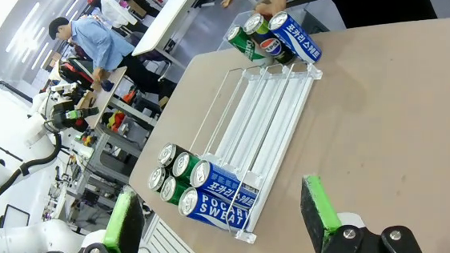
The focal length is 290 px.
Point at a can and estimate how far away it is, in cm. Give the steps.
Pixel: (284, 26)
Edges: (274, 16), (317, 60)
Apparent size = √((317 − 274)² + (60 − 16)²) = 62 px
Actual size ≈ 13.6 cm
Depth = focal length × actual size ÷ apparent size = 290 × 13.6 ÷ 62 = 63.6 cm
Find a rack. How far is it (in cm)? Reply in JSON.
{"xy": [254, 130], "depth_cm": 66.5}
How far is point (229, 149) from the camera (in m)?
0.695
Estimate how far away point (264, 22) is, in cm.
62.4
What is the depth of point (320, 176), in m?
0.484
